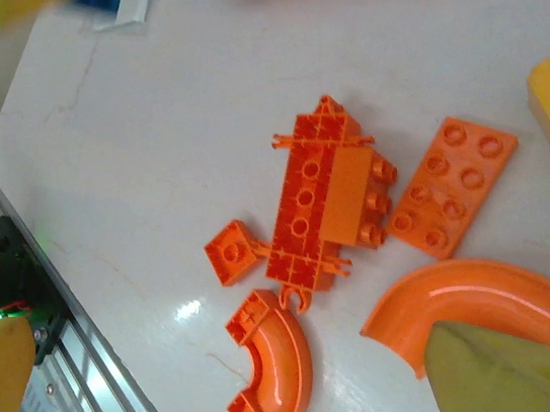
Which way should a virtual pan shift the view, right or left, so that the flat eight-stud plate near 453,188 drifts toward the edge? left
If you stood opposite the camera facing the lens, which side is the flat eight-stud plate near 453,188 on, left or right? left
